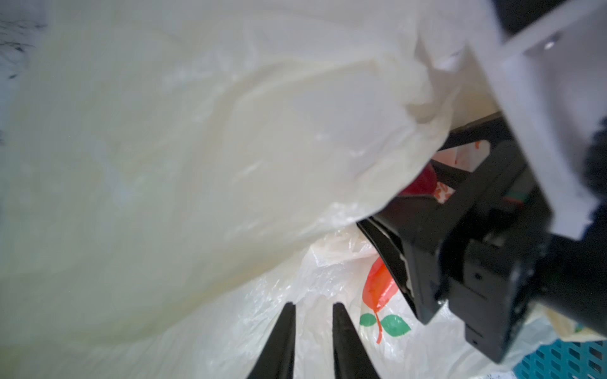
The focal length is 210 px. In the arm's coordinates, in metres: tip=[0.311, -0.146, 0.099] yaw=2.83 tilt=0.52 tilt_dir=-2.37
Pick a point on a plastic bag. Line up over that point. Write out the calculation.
Plastic bag: at (213, 129)
Where the gripper would land: (283, 255)
Gap right in the image ≈ -0.054 m
Gap up in the image ≈ 0.095 m
Image right, in the arm's axes = (cos(yaw), sin(yaw)) = (cos(2.83), sin(2.83)) = (-0.952, 0.307)
Image up, in the arm's axes = (-sin(yaw), cos(yaw)) = (-0.307, -0.952)
Move = gap right × image right + gap up × image up = -0.054 × (-0.952, 0.307) + 0.095 × (-0.307, -0.952) = (0.022, -0.107) m
New position = tip + move = (0.311, -0.146) + (0.022, -0.107) = (0.333, -0.253) m
Length of the move = √(0.022² + (-0.107)²) = 0.109 m
Lined up before the move (within 0.02 m)? 0.109 ≥ 0.02, so no
